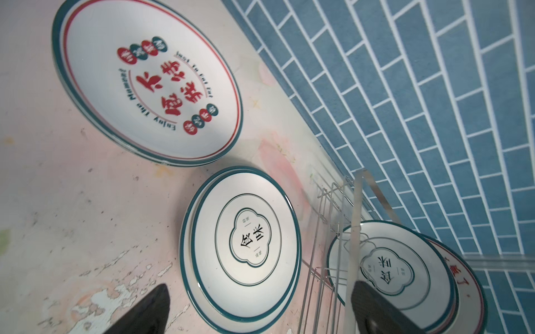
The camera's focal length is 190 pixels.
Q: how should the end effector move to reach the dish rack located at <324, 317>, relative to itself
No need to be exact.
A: 12 centimetres right, then 28 centimetres down, then 15 centimetres forward
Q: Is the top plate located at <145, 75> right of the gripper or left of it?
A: left
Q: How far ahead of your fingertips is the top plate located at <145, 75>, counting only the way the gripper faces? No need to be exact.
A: 19 centimetres
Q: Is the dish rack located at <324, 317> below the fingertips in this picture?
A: yes
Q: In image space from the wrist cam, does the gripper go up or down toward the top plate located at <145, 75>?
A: up
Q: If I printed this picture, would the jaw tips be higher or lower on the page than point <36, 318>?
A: higher
